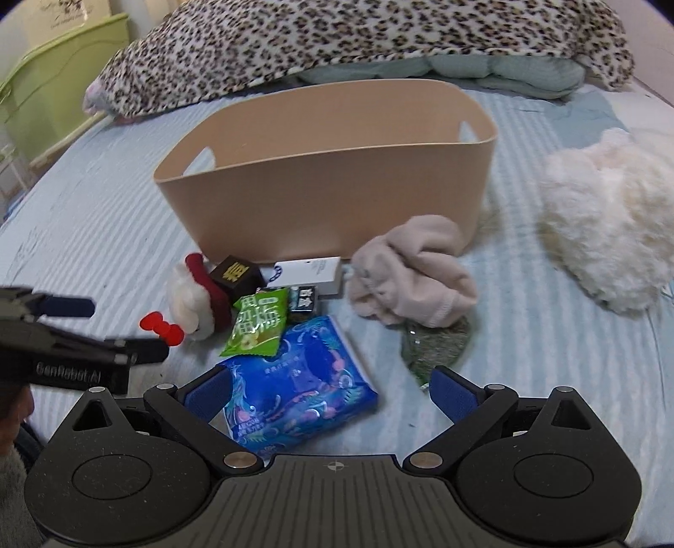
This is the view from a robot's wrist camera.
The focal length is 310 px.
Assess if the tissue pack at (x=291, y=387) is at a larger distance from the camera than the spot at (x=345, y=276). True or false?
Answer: False.
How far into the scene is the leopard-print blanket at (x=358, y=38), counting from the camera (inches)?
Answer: 18.9 in.
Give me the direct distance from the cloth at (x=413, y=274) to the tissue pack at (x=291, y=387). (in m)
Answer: 0.102 m.
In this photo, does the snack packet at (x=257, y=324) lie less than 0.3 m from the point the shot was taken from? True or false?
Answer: True.
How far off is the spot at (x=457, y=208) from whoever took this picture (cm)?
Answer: 22.3 cm.
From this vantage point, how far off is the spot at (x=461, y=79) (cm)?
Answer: 57.3 cm.
